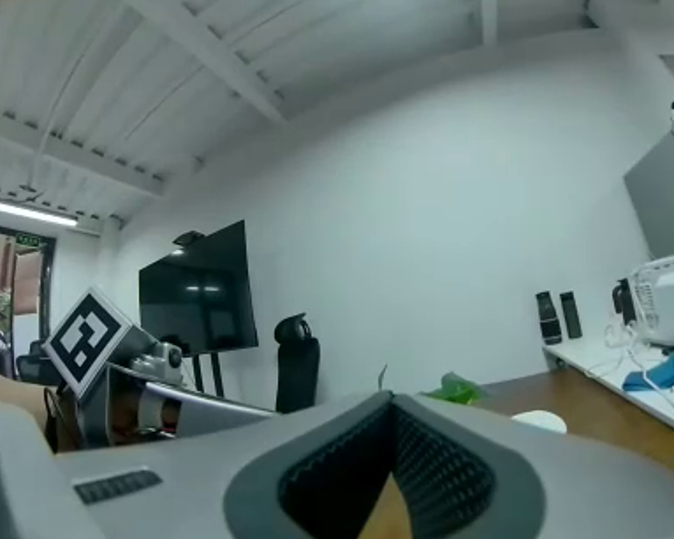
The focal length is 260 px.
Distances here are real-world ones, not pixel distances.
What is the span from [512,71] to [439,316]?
5.459 feet

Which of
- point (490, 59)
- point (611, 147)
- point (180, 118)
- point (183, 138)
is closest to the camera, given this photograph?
point (611, 147)

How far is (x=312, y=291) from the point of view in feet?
5.55

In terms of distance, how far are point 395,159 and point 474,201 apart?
0.56m

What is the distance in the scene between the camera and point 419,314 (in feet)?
4.47

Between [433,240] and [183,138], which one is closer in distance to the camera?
[433,240]

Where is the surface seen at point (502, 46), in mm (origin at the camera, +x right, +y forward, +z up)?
(1091, 1300, 1585)

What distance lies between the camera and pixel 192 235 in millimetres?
1806

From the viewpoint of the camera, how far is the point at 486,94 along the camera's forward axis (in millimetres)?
1322

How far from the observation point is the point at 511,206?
47.23 inches

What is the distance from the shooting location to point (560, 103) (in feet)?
3.59

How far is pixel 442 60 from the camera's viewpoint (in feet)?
4.92

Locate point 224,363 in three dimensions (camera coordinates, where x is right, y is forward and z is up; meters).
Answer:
(-0.870, 1.968, -0.710)

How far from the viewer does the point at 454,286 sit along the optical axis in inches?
50.96

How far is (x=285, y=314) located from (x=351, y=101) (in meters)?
1.59

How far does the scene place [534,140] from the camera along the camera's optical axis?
1.16 metres

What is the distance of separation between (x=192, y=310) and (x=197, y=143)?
173.0cm

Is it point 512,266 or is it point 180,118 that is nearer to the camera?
point 512,266

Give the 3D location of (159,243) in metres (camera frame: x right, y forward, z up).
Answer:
(-1.908, 2.682, 0.258)

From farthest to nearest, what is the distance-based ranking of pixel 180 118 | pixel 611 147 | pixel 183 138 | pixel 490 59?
pixel 183 138 → pixel 180 118 → pixel 490 59 → pixel 611 147

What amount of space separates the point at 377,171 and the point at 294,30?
1.18 meters

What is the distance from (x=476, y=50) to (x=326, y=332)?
2.19 meters

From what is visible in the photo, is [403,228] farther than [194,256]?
No
